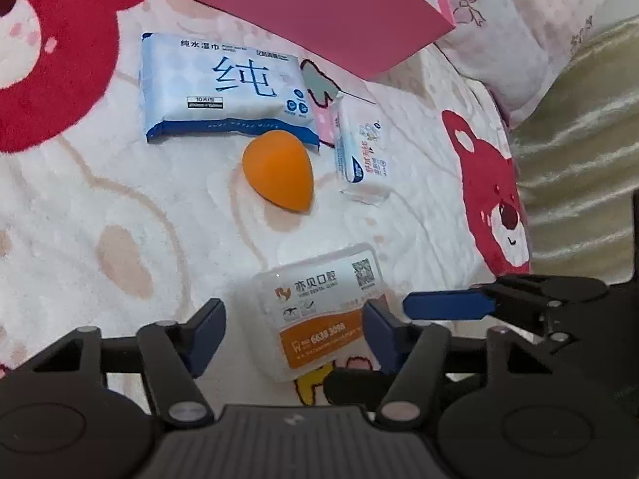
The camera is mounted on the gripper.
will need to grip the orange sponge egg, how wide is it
40mm.
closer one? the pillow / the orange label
The orange label.
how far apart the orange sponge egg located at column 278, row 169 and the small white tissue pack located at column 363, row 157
83mm.
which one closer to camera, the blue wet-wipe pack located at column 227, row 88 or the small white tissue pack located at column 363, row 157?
The blue wet-wipe pack.
